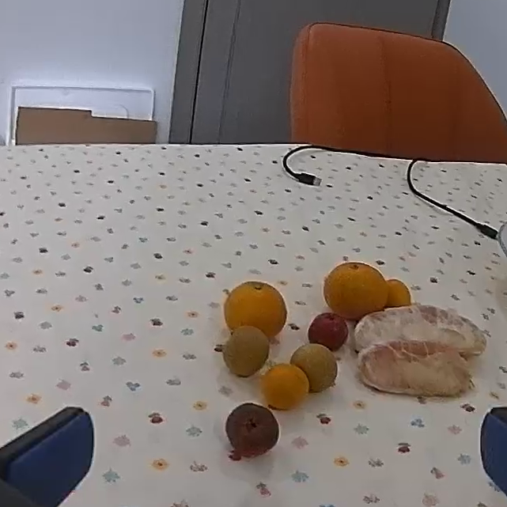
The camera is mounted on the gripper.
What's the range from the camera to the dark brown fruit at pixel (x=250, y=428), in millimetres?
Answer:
277 mm.
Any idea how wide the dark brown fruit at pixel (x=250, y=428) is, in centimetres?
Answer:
2.5 cm.
